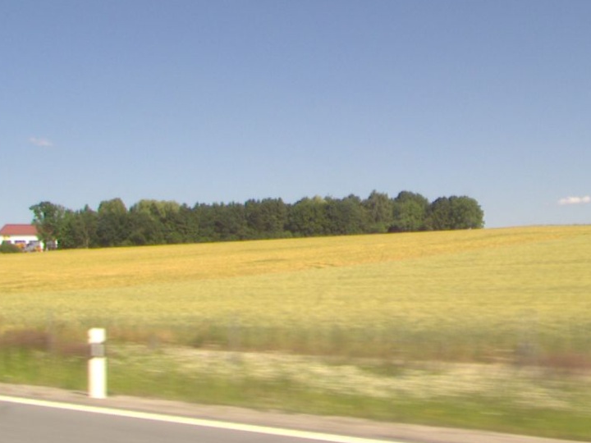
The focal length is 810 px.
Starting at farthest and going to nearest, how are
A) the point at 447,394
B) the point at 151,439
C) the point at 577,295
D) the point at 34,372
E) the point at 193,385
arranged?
1. the point at 577,295
2. the point at 34,372
3. the point at 193,385
4. the point at 447,394
5. the point at 151,439

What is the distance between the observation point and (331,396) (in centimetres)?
1234

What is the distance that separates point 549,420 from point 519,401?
880mm

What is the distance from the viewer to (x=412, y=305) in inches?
1319

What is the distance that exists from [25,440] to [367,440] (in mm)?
3658

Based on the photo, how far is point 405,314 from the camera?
1121 inches

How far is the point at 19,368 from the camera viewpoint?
17.9 metres

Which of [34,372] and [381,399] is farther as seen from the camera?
[34,372]

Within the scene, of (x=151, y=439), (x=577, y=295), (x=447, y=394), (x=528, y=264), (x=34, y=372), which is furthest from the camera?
(x=528, y=264)

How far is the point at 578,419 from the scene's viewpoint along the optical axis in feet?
29.5

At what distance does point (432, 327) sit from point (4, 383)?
48.5 feet

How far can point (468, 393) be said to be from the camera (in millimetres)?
10738

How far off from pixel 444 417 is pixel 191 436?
3499mm

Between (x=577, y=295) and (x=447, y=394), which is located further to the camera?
(x=577, y=295)

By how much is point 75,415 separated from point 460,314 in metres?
19.0

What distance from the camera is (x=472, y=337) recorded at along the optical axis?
25563 mm

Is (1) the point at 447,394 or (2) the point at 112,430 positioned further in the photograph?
(1) the point at 447,394

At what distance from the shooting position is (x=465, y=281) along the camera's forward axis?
49880 millimetres

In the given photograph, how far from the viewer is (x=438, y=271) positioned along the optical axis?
62275mm

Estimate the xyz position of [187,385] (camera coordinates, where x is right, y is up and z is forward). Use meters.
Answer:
(-1.83, -2.74, 14.13)

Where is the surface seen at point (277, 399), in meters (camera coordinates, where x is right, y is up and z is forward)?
(-0.24, -2.43, 11.36)

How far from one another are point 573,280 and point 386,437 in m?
38.6

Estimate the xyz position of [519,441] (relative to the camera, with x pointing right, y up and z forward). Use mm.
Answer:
(2375, -2246, 8188)
